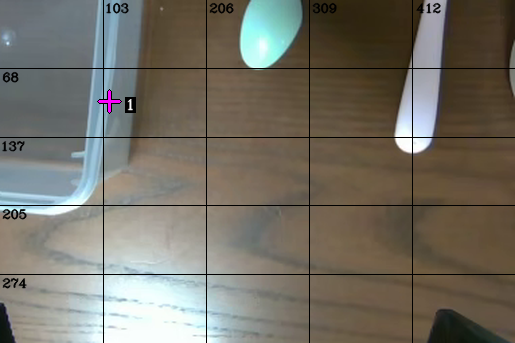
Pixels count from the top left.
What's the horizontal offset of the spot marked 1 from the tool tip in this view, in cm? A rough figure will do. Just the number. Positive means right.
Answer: -7
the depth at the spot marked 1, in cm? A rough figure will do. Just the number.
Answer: 28
